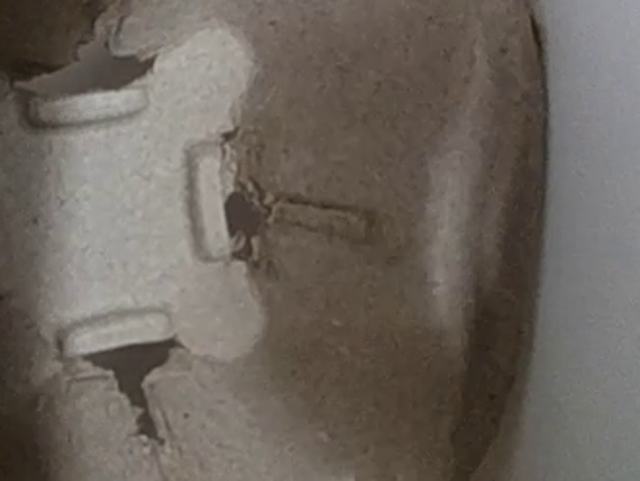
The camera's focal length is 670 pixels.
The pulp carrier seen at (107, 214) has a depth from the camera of 10.1 cm.
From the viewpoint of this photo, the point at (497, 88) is 8.1 cm away.
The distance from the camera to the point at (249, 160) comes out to 10.5 cm.
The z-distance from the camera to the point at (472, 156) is 8.5 cm.
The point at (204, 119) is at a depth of 10.2 cm.
